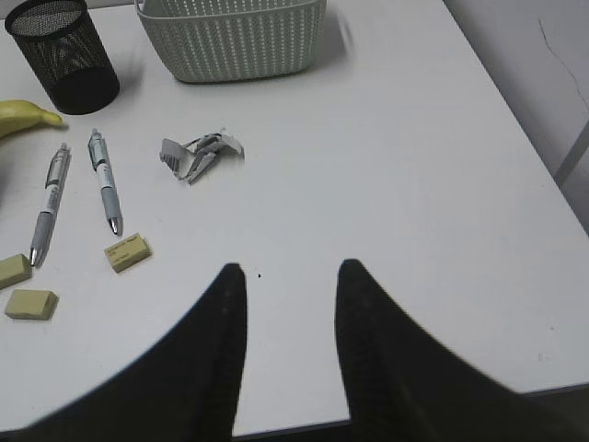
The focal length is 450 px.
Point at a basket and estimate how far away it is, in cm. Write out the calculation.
Pixel: (207, 40)
Opposite edges: (151, 41), (317, 41)
Size in pixels = 317 - 151 = 166 px
Real size ≈ 17.5 cm
Distance = focal length * real size / size in pixels = 450 * 17.5 / 166 = 47.4 cm
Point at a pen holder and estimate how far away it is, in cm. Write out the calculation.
Pixel: (53, 32)
Opposite edges: (35, 72), (97, 33)
Size in pixels = sqrt((97 - 35)^2 + (72 - 33)^2) = 73 px
Real size ≈ 7.5 cm
Distance = focal length * real size / size in pixels = 450 * 7.5 / 73 = 46.2 cm
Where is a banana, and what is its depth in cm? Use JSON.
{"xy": [19, 114], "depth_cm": 47.2}
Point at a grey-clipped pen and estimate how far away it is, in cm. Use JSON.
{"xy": [97, 145], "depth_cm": 46.8}
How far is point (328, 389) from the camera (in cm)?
31.8
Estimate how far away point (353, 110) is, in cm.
48.5
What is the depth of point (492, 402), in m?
0.063
